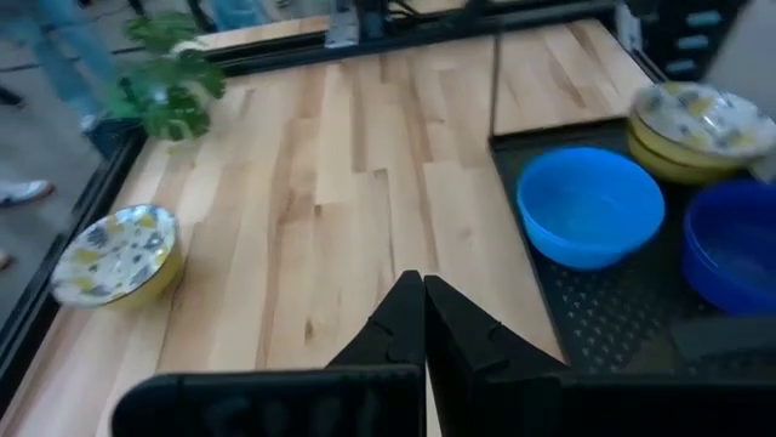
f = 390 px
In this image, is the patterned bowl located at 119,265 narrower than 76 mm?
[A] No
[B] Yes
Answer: [A]
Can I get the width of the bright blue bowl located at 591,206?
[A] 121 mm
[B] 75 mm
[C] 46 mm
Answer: [A]
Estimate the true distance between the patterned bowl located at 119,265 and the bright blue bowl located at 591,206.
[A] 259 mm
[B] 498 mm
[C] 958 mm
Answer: [B]
